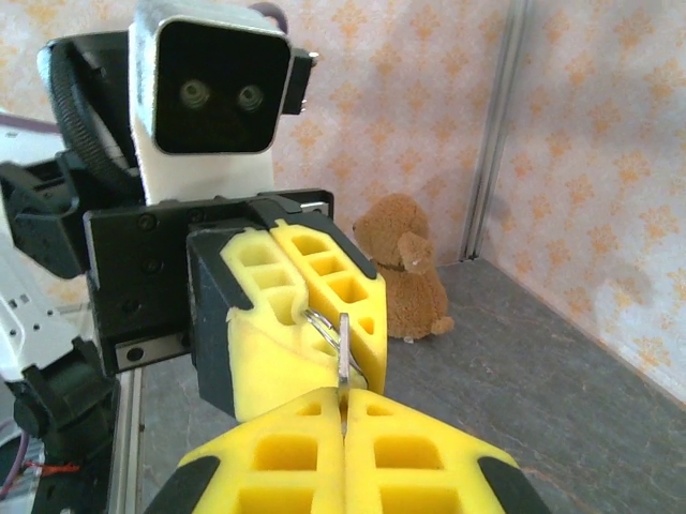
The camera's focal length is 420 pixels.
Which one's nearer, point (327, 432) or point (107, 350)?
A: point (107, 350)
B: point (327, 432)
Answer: B
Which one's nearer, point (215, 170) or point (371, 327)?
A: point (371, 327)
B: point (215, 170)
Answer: A
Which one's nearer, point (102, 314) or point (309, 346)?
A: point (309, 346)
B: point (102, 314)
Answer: A
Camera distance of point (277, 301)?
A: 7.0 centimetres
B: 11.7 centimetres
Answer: B
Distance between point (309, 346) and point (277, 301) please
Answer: 1.7 centimetres
